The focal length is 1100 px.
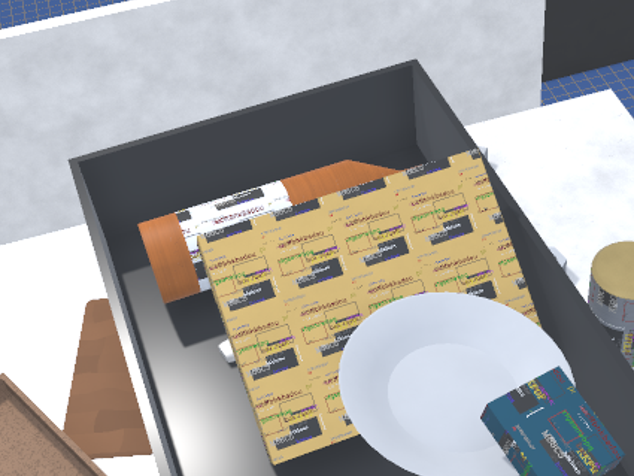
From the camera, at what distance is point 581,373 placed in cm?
101.5

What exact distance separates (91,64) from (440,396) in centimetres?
71.1

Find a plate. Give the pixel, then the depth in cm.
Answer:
[440,381], 97.1 cm

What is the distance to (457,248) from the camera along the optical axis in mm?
1026

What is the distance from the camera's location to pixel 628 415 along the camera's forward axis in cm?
93.1

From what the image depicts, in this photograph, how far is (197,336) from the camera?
1.151 m

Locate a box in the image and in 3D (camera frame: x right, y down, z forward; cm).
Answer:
[551, 436], at (18.9, 16.0, 87.2)

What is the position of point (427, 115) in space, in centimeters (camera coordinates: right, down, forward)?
(12.5, -13.9, 124.7)

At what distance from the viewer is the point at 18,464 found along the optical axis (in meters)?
1.063

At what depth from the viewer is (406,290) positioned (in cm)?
101.5

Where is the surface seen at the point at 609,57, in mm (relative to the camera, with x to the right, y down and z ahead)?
(693, -429, 2586)

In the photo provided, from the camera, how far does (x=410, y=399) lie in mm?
955

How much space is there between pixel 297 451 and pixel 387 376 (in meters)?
0.105

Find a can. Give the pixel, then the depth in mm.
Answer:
(630, 296), 987 mm

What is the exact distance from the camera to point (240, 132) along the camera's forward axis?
4.033 ft
